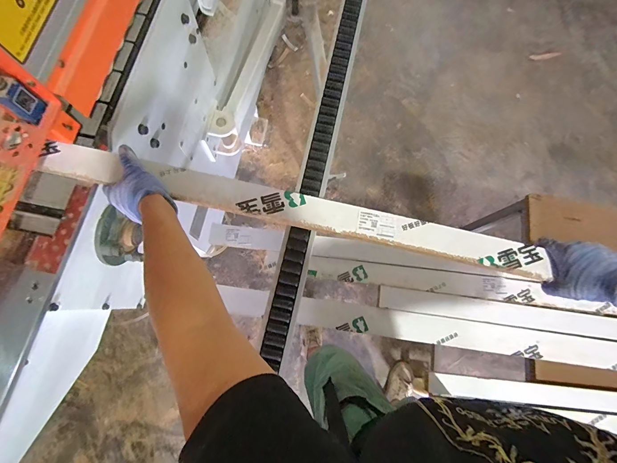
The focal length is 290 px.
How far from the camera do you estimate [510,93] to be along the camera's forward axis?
1.73m

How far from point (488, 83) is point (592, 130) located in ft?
2.06

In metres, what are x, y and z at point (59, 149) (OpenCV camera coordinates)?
(-0.392, -0.129, 0.464)

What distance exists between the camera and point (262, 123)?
62.09 inches

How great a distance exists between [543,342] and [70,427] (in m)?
2.08

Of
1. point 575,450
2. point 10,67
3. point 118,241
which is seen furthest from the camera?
point 118,241

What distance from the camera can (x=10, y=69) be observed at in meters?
0.36

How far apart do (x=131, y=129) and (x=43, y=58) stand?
183mm

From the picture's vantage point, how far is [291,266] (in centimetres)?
47.1

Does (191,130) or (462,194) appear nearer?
(191,130)

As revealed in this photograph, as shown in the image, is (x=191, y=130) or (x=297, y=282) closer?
(x=297, y=282)

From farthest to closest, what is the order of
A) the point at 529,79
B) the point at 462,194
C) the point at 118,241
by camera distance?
the point at 529,79 > the point at 462,194 > the point at 118,241

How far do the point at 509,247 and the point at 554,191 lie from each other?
5.041 feet

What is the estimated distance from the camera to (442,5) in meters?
1.86

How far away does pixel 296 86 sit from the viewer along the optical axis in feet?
5.46

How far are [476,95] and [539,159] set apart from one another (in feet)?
1.67

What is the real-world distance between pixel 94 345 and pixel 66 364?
0.207 feet

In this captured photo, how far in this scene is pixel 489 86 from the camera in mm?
1748

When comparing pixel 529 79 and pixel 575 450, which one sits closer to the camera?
pixel 575 450

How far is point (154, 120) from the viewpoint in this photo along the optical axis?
636mm

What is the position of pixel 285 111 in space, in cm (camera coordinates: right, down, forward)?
(-12.6, -66.0, 162.2)

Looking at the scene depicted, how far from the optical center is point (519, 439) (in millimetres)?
249

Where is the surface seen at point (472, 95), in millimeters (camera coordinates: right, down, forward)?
(970, -799, 1738)
